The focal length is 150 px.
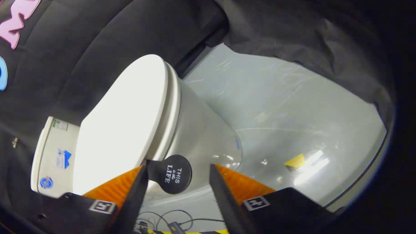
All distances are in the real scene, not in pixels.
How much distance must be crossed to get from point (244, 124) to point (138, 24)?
2.419 ft

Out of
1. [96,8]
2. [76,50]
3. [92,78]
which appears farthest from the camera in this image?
[92,78]

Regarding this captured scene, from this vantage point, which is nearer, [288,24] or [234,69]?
[288,24]

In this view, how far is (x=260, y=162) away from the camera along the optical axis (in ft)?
1.565

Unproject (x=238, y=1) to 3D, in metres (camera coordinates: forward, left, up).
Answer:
(0.471, -0.190, 0.602)

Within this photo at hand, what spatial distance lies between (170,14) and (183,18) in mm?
82

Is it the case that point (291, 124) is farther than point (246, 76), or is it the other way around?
point (246, 76)

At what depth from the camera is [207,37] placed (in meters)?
0.840

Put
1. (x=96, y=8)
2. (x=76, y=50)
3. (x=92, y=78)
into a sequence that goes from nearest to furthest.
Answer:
1. (x=96, y=8)
2. (x=76, y=50)
3. (x=92, y=78)

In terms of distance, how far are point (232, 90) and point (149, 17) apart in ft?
1.950

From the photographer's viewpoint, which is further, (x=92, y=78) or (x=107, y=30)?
(x=92, y=78)

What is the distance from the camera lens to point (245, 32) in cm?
64.8

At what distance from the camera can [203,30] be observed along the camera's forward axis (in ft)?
2.448

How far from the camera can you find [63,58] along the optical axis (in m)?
0.420

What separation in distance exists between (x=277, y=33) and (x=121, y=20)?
743 millimetres

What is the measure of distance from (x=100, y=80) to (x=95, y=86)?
51mm

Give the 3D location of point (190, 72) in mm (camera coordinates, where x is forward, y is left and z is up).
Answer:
(870, 103, 315)

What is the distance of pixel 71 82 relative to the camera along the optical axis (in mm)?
547

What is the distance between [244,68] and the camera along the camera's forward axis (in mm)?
672

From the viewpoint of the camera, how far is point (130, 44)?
59.7cm

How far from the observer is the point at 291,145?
0.443 m

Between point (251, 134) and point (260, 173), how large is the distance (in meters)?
0.178

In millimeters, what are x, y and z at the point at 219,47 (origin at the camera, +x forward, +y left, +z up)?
(829, -90, 498)
